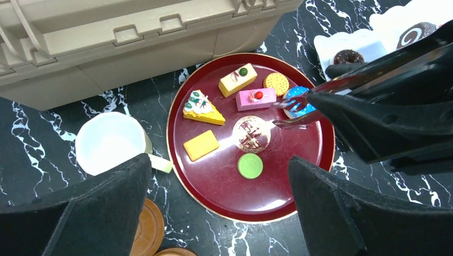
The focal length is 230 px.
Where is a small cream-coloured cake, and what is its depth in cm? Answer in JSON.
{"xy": [240, 78], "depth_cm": 40.4}
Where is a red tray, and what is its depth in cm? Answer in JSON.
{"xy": [255, 200], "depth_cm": 40.1}
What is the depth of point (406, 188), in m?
0.451
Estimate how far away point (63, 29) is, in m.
0.223
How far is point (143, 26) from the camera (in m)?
0.240
